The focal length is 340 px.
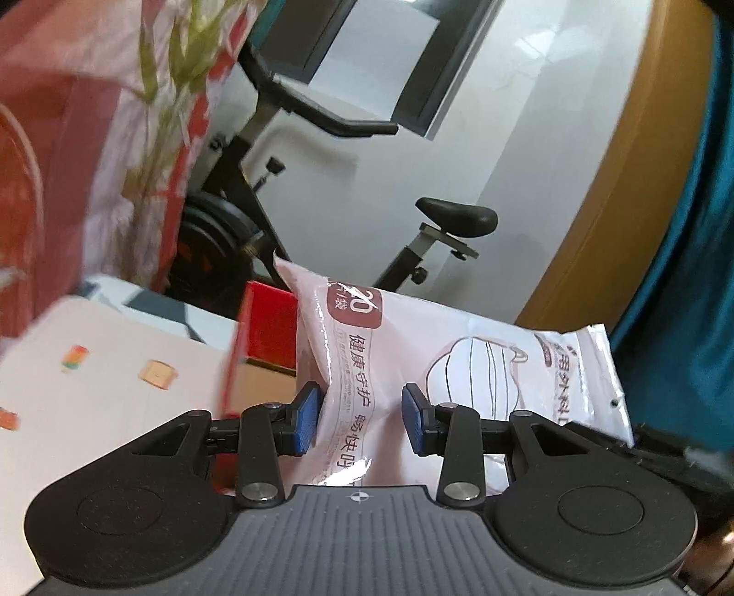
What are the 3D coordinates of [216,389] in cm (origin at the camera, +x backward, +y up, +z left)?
(-39.5, -10.0, 18.0)

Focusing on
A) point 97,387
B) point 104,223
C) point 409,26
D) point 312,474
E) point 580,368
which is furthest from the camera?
point 409,26

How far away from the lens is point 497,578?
3.6 cm

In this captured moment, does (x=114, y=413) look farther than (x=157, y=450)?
Yes

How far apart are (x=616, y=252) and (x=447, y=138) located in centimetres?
71.8

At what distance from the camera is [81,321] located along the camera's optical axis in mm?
357

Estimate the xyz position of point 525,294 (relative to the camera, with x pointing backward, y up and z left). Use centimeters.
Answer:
(-82.9, 3.9, -43.5)

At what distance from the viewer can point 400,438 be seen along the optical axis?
147 millimetres

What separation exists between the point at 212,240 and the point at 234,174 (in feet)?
0.631

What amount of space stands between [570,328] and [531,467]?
87.1cm

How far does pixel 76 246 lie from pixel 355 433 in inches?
19.34

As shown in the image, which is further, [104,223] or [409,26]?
[409,26]

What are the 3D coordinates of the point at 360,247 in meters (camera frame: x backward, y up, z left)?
(-1.250, 0.228, 0.000)

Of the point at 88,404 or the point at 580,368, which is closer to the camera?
the point at 580,368

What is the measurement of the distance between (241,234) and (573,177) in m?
0.921

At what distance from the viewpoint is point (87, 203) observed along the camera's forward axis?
1.162ft

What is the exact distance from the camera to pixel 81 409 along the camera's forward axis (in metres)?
0.259

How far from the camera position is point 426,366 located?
0.164m

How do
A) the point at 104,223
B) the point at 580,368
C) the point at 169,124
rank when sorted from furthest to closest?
the point at 169,124, the point at 104,223, the point at 580,368

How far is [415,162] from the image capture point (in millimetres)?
1137

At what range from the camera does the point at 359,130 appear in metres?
0.632

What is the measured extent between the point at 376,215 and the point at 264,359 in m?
0.867

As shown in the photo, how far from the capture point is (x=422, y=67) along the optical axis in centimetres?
109.7
